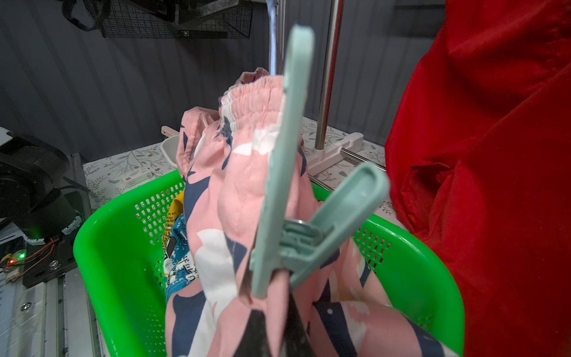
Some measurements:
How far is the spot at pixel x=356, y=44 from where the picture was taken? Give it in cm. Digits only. 62.3
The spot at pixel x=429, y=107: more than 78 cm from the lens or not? Nope
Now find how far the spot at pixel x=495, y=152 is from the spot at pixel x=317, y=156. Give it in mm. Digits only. 297
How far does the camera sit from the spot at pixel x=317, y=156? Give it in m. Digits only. 0.477
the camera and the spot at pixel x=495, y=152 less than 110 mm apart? Nope
